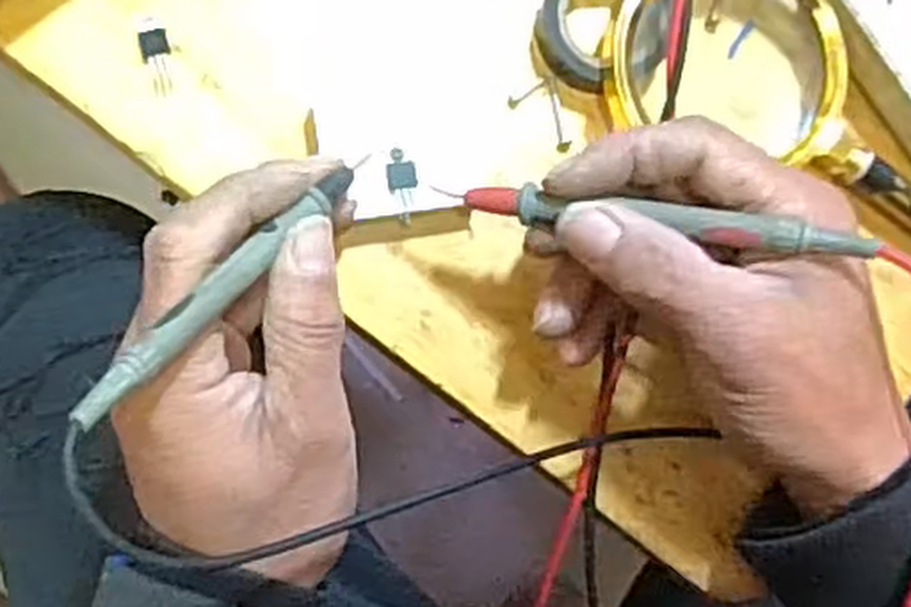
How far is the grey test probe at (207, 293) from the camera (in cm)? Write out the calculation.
Opposite edges: (72, 425), (356, 168)
True span ≈ 11.2 cm
Apparent span = √((356 − 72)² + (425 − 168)²) = 383 px
Focal length ≈ 1080 px
Distance from the camera = focal length × true span ÷ apparent span = 1080 × 11.2 ÷ 383 = 31.6 cm
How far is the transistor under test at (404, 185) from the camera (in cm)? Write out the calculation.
Opposite edges: (401, 148), (404, 223)
True span ≈ 2.6 cm
Apparent span = √((404 − 401)² + (223 − 148)²) = 75 px
Distance from the camera = focal length × true span ÷ apparent span = 1080 × 2.6 ÷ 75 = 37.4 cm
